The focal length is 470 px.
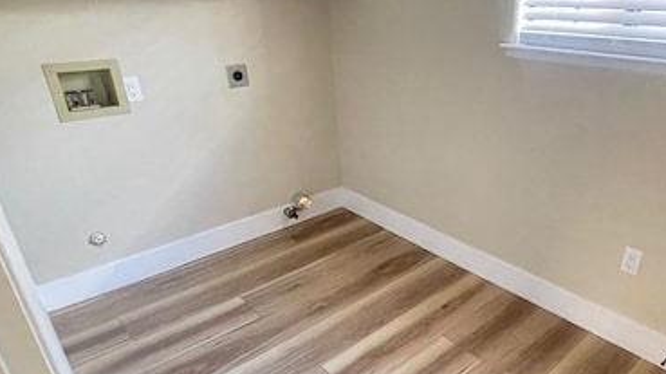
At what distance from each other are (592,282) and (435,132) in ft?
3.41

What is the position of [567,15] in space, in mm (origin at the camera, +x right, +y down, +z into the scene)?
(880, -639, 1676)

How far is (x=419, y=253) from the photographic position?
8.46 ft

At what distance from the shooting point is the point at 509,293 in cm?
216

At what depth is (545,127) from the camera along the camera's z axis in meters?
1.83

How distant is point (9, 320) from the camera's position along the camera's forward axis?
572 millimetres

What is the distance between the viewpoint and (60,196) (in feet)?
7.56

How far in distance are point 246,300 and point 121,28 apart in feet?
4.26

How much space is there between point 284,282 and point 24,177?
115 centimetres

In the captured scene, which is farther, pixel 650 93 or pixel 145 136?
pixel 145 136

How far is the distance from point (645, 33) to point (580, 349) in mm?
1229

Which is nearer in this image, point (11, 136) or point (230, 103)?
point (11, 136)

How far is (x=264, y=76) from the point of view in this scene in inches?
105

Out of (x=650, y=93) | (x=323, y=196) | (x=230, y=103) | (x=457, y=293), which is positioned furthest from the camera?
(x=323, y=196)

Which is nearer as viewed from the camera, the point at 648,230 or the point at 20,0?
the point at 648,230

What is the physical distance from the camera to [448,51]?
2161mm

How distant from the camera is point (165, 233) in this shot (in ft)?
8.55

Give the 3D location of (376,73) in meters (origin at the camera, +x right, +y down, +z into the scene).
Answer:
(0.26, -0.61, 2.59)

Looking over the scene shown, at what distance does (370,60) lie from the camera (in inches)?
102

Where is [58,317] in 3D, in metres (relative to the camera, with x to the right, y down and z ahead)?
(-1.19, 0.59, 2.32)

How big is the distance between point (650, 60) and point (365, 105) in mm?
1558

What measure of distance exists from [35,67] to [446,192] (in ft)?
5.99

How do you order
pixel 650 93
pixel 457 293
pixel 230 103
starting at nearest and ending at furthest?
pixel 650 93 → pixel 457 293 → pixel 230 103
